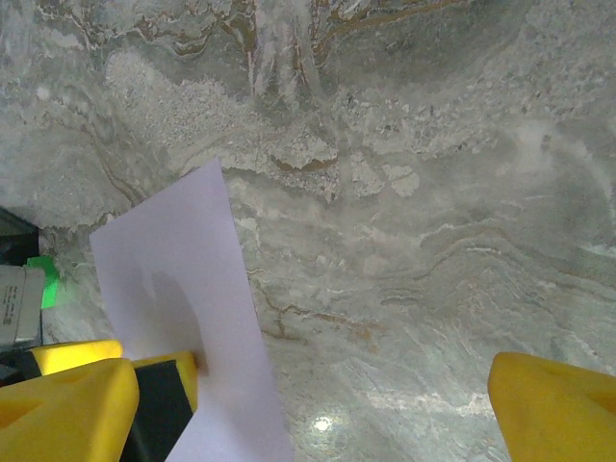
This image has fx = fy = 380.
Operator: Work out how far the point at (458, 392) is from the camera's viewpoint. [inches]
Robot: 5.7 inches
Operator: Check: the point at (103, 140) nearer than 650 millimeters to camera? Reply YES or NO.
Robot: YES
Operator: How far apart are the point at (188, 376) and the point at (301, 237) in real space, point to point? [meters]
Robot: 0.114 meters
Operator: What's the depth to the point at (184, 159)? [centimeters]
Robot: 23.9 centimeters
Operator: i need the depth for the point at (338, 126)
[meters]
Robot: 0.167 meters
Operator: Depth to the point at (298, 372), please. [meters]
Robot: 0.196 meters
